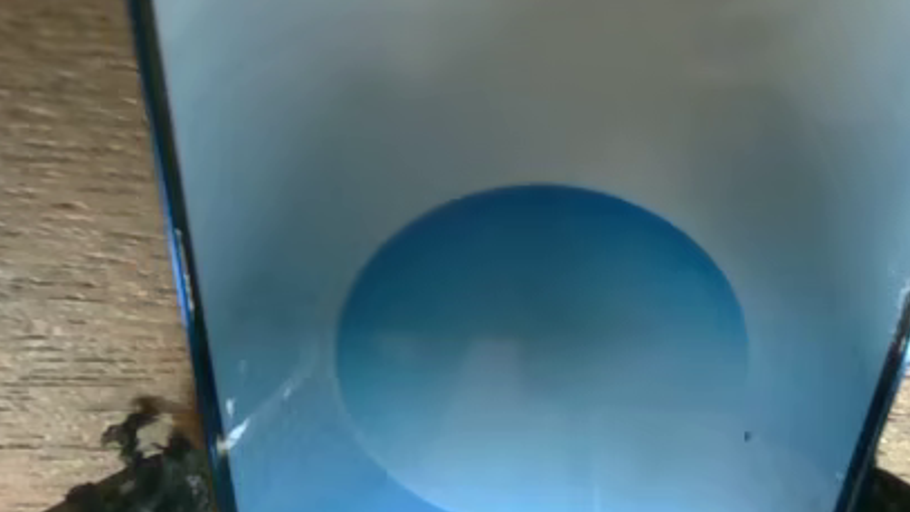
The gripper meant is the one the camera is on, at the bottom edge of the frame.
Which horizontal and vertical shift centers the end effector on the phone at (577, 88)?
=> Right by 0.005 m, then up by 0.056 m
